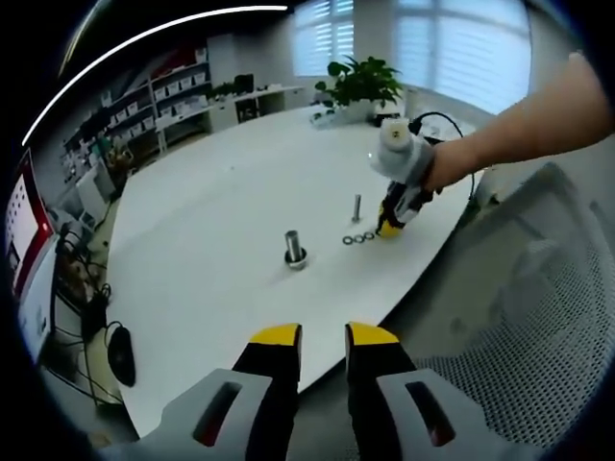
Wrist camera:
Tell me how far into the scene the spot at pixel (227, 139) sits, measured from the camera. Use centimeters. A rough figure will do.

It's about 82 cm away.

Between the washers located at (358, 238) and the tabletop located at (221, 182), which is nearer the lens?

That would be the washers.

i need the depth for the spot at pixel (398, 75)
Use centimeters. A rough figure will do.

It's about 183 cm away.

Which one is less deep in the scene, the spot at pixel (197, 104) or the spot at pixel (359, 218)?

The spot at pixel (359, 218) sits closer.

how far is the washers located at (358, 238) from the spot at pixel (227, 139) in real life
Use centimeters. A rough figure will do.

~82 cm

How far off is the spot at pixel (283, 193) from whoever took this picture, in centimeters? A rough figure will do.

47 cm or so.

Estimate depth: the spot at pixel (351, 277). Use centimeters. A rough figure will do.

I'd estimate 31 cm.

